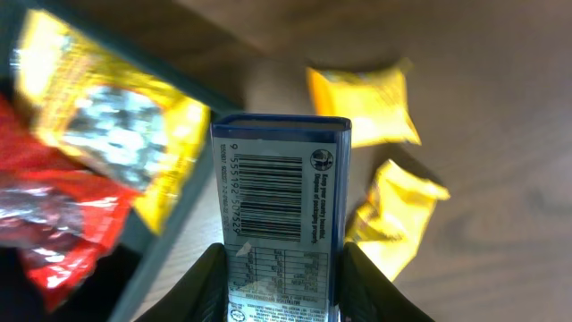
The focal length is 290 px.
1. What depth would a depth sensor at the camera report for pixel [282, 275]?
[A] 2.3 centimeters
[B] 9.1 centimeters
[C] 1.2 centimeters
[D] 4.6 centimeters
[B]
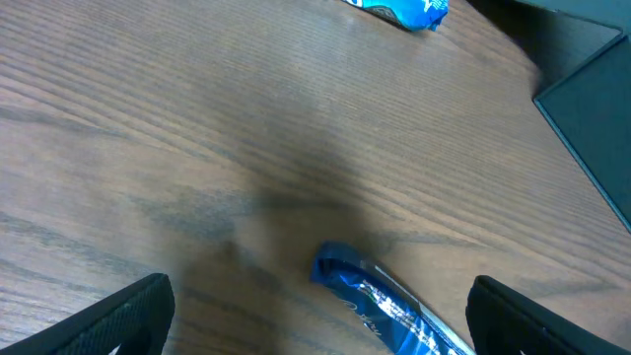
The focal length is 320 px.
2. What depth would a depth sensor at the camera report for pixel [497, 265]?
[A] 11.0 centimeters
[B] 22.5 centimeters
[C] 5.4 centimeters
[B]
